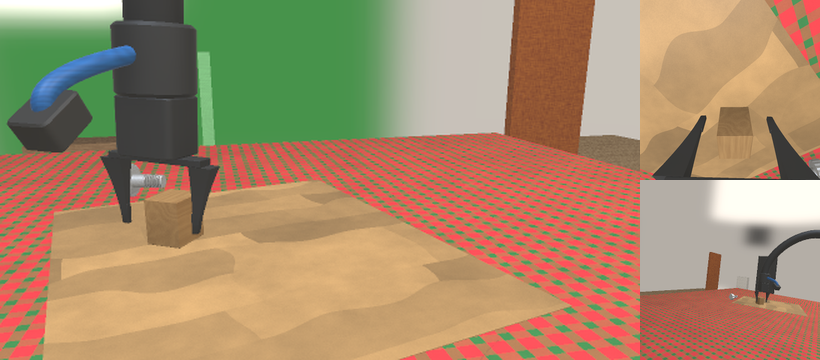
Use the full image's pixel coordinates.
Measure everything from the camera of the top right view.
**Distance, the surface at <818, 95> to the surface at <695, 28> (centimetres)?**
Around 14.5 centimetres, point to point.

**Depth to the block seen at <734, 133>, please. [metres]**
Maybe 0.112 metres.

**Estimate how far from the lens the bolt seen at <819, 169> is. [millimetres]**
Its depth is about 180 millimetres.

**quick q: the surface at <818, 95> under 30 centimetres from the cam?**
Yes

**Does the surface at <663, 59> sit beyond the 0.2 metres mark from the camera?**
No

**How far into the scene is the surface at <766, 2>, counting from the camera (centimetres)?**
8.9 centimetres or so.

